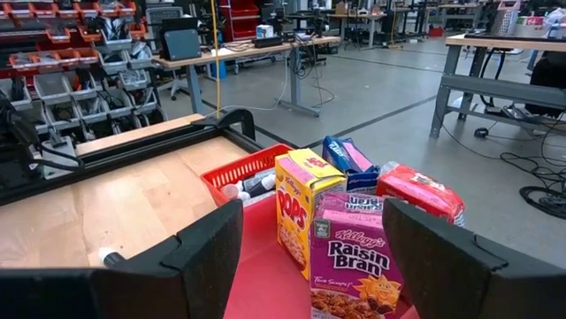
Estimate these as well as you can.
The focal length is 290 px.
Prompt: tool tip to the yellow box at (309, 177), distance please
A rough figure will do. Answer in a sentence.
Response: The distance separating the yellow box at (309, 177) from the fingertips is 0.15 meters.

Prompt: What lateral offset do the fingertips have to make up to be aligned with the pink Raisin Bran box at (356, 280)? A rough figure will do. Answer in a sentence.
Response: The left/right displacement of the pink Raisin Bran box at (356, 280) relative to the tool tip is 0.05 meters right.

Prompt: What side-to-side motion aligns the claw with the blue packet? A rough figure will do. Answer in a sentence.
Response: The lateral shift required before the jaws line up with the blue packet is 0.06 meters right.

Prompt: What's the vertical misalignment between the gripper heading and the pink Raisin Bran box at (356, 280), seen in the wrist cam? A rough figure will do. Answer in a sentence.
Response: In the end effector frame, the vertical misalignment between the approach axis and the pink Raisin Bran box at (356, 280) is 0.12 meters down.

